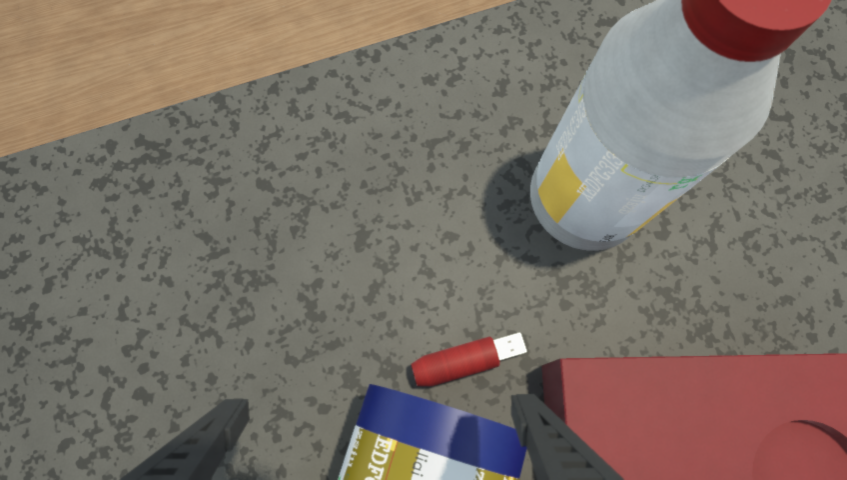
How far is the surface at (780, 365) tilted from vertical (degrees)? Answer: 90°.
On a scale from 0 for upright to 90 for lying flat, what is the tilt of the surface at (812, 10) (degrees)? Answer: 90°.
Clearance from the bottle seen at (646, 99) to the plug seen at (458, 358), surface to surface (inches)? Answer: 1.9 inches.
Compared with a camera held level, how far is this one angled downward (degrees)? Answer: 74°.
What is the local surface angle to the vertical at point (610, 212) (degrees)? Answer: 0°.
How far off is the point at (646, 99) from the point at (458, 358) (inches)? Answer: 4.9 inches.
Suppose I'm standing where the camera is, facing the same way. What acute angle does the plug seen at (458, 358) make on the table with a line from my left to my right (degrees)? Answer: 16°.
